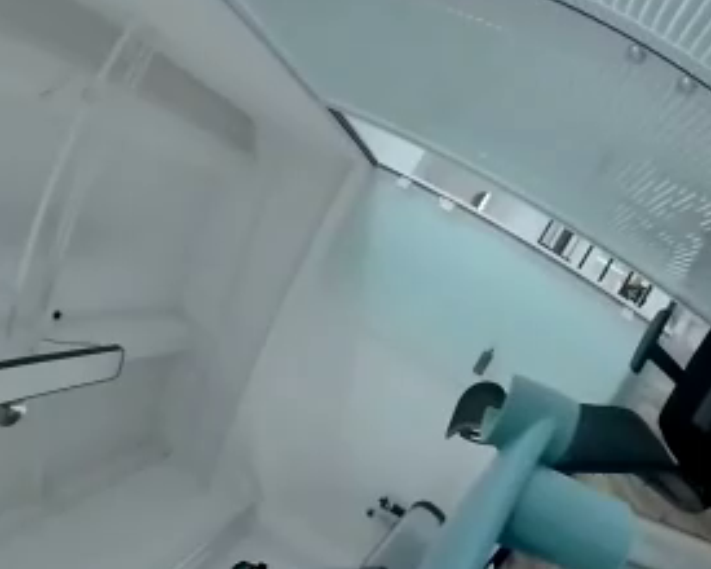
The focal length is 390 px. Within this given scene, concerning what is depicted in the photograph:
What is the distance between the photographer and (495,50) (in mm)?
830

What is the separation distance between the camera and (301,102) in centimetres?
207.1

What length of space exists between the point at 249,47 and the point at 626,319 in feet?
8.373

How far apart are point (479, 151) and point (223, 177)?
2.361m

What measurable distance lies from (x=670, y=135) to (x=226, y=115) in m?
2.978

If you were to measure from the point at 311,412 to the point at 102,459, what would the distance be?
192.3 centimetres

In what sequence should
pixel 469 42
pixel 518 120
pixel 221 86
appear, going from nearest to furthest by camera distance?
pixel 469 42 → pixel 518 120 → pixel 221 86

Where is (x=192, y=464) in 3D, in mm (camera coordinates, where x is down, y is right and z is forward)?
(1548, -1540, 3253)

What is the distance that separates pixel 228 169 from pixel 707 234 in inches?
125.67

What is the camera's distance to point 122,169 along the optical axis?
96.35 inches

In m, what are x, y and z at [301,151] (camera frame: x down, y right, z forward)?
(-1.025, -0.425, 3.093)

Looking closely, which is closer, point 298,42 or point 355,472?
point 298,42

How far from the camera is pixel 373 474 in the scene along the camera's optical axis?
2.659m

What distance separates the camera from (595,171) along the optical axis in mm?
1016

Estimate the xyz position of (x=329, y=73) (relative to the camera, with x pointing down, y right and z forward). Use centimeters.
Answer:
(-84.5, -12.1, 156.5)

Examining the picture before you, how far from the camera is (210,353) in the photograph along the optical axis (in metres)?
3.240

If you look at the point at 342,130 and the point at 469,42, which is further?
the point at 342,130

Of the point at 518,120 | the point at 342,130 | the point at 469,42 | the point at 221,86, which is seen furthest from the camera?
the point at 221,86

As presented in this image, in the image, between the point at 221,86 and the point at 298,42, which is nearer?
the point at 298,42

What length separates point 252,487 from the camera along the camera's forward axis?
9.887 feet

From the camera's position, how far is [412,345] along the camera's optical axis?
2636 millimetres

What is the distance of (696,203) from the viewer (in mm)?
767

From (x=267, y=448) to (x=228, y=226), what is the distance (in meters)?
1.821
